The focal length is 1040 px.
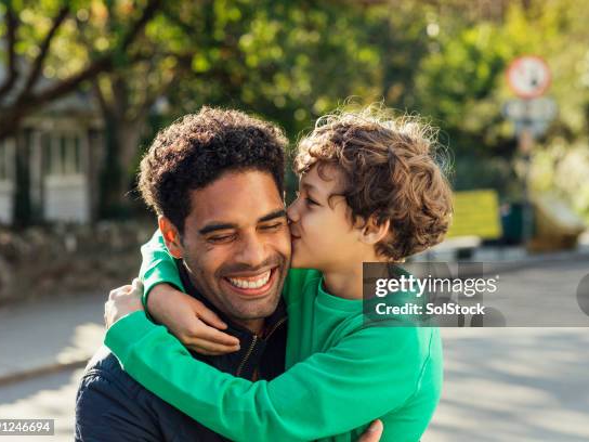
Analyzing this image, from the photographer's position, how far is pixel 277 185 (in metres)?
2.36

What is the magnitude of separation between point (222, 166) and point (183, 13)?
482 inches

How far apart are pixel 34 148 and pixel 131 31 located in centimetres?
1185

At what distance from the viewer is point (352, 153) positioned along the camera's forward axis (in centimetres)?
249

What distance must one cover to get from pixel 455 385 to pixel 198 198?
6.56 metres

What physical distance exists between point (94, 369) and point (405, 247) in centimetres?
82

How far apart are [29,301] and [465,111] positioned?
1874 centimetres

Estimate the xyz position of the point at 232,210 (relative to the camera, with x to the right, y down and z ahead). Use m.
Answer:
(-0.13, -0.02, 2.25)

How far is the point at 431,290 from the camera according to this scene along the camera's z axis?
266cm

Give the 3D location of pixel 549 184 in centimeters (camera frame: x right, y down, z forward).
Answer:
(770, -110, 3126)

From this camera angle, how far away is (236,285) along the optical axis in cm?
232

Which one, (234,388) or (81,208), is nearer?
(234,388)

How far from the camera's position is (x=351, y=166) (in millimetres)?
2474

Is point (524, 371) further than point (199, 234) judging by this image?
Yes

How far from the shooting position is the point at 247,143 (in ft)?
7.53

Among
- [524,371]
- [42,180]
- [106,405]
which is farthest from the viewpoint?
[42,180]

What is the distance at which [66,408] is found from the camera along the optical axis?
8.02m

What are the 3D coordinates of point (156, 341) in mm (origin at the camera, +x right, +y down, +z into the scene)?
(-305, 267, 2298)

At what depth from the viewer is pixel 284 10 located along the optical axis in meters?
12.9

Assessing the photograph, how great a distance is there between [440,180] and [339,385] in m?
0.63

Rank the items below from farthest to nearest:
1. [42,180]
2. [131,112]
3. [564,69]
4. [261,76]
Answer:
[564,69] > [42,180] > [131,112] > [261,76]

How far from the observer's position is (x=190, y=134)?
230cm

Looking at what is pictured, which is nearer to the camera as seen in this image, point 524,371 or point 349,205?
point 349,205
